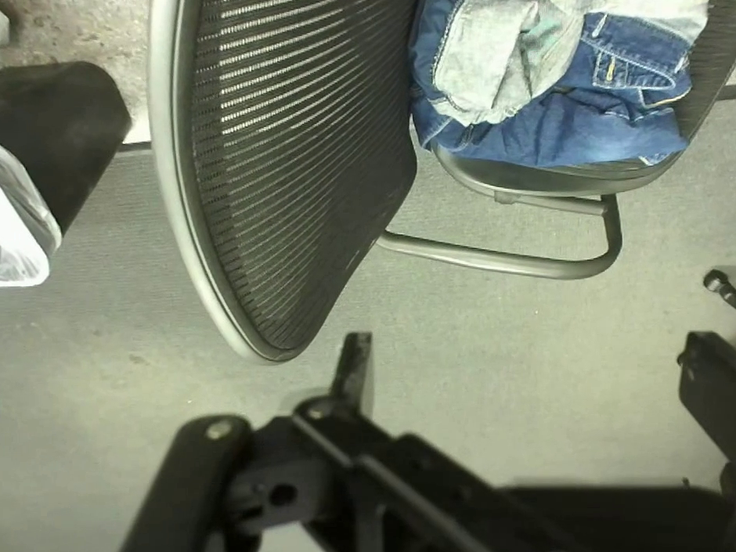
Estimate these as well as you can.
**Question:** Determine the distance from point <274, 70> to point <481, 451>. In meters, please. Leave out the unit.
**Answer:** 2.10

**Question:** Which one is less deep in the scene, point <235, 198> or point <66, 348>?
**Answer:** point <235, 198>

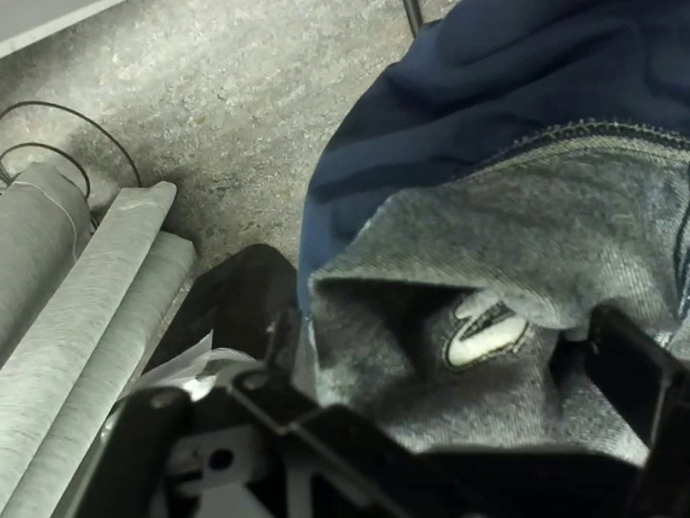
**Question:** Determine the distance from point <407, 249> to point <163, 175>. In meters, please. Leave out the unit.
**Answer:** 1.33

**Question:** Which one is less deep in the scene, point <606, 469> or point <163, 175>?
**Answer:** point <606, 469>

